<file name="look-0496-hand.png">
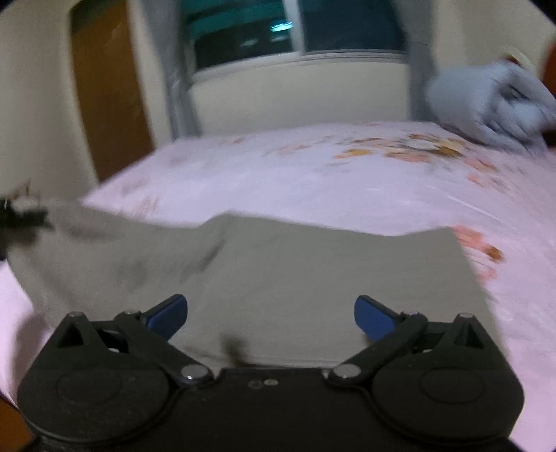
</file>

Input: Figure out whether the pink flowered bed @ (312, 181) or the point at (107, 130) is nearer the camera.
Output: the pink flowered bed @ (312, 181)
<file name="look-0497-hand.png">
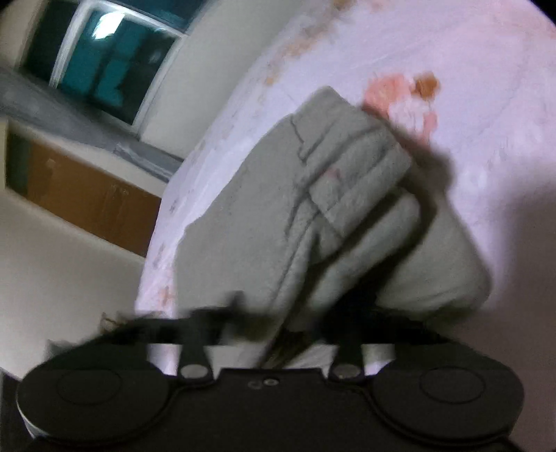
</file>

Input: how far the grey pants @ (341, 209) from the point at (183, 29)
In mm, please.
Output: around 1823 millimeters
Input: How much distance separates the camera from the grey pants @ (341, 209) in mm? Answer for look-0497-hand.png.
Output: around 97 millimeters
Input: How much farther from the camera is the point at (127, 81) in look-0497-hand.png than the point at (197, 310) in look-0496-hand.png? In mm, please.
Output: 1133 millimeters
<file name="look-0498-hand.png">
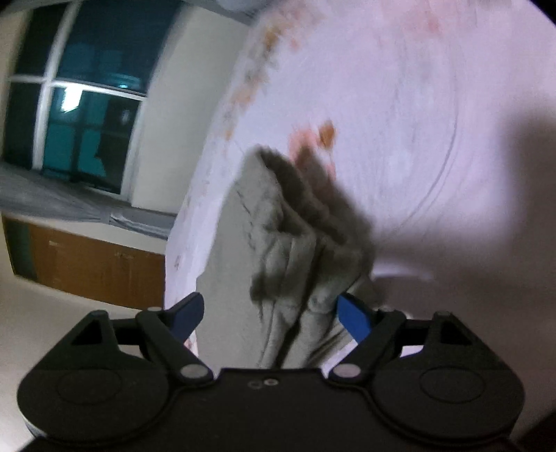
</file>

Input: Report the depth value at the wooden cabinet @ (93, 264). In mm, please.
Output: around 1988 millimeters
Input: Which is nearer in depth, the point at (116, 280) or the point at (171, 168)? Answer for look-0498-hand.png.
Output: the point at (171, 168)
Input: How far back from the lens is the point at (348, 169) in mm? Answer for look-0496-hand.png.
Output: around 533 millimeters
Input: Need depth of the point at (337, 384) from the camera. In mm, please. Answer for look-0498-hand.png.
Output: around 53 millimeters
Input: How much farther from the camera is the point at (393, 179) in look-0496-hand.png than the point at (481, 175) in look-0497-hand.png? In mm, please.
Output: 367 millimeters
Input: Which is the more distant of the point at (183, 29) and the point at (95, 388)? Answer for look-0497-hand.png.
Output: the point at (183, 29)
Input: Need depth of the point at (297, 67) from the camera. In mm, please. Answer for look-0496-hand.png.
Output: around 1459 millimeters
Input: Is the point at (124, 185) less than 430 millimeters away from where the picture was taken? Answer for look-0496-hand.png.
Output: no
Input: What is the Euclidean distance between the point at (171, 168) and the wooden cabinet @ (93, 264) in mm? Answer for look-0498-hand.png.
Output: around 1233 millimeters
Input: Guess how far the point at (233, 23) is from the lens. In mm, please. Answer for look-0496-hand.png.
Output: around 1371 millimeters
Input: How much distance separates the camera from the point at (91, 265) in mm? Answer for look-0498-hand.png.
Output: around 1985 millimeters
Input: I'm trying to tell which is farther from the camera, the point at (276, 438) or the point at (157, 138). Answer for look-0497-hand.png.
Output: the point at (157, 138)
